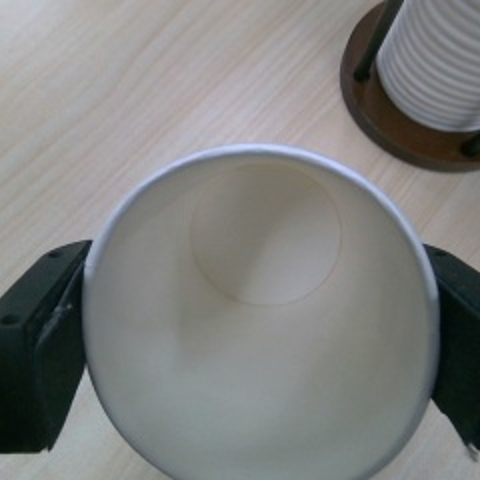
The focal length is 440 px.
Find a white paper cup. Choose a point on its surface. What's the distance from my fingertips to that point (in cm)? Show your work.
Where the fingertips would meet: at (237, 269), depth ≈ 11.4 cm
White paper cup: at (261, 309), depth ≈ 13.2 cm
Forward = object depth − fingertip depth = 13.2 − 11.4 = 1.8 cm
Right of the fingertips ≈ 0.9 cm
Down from the fingertips ≈ 1.3 cm
Straight-line distance = √(forward² + right² + down²) = √(1.8² + 0.9² + 1.3²) = 2.4 cm
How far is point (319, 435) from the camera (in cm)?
8.8
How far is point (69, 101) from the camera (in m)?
0.234
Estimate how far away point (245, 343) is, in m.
0.117
